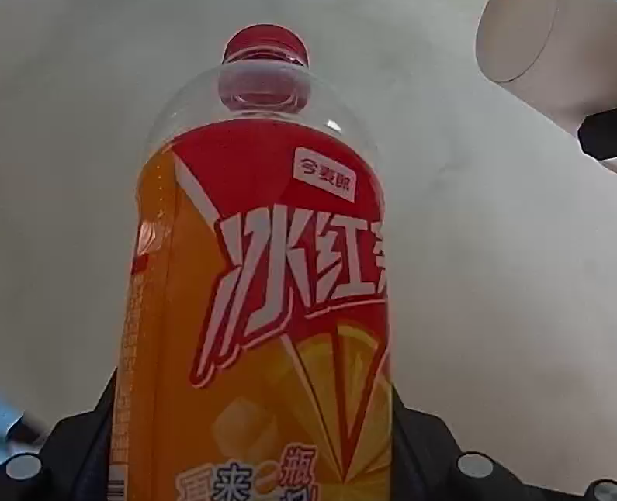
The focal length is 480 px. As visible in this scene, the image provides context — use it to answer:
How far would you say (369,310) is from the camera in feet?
0.30

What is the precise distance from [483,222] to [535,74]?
0.455 feet

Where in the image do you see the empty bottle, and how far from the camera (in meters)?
[256,337], 0.080 meters

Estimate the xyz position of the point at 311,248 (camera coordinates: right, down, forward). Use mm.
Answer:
(1, 0, 90)

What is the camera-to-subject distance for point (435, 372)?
22.5 centimetres

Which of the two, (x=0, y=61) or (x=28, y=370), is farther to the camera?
(x=0, y=61)

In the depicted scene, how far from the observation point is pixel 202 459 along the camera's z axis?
70mm

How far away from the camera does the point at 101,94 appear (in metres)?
0.28

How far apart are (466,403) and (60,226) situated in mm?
231

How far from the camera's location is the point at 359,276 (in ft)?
0.31

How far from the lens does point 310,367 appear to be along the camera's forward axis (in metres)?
0.08

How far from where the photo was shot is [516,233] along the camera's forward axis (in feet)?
0.91

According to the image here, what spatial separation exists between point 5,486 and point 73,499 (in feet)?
0.04

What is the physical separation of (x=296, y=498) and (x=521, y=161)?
30.0cm

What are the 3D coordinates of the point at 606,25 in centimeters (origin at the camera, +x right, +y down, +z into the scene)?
(10.1, -7.4, 12.3)

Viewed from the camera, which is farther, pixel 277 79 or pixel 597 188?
pixel 597 188

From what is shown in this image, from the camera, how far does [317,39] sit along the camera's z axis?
13.35 inches

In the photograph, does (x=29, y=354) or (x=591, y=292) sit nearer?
(x=29, y=354)
